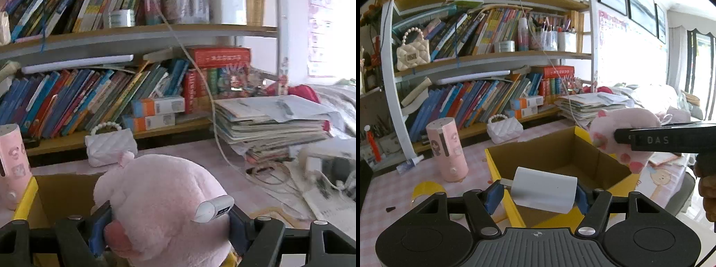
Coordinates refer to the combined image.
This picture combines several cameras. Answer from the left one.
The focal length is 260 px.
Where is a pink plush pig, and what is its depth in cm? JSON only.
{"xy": [163, 209], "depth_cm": 10.5}
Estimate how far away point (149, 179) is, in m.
0.115
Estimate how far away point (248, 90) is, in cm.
79.5
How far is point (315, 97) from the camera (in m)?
0.777
